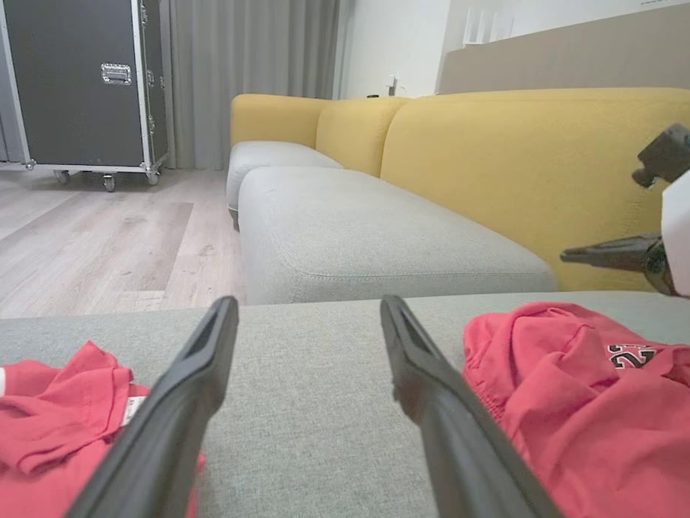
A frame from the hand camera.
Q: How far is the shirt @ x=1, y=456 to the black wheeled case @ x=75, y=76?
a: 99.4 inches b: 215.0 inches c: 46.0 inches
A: a
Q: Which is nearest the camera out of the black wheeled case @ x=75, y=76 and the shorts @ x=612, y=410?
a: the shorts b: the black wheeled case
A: a
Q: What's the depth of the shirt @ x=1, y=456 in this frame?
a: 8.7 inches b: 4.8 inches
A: b
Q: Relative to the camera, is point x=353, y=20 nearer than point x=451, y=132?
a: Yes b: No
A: b
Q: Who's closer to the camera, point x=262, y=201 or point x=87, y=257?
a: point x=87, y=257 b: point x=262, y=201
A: b
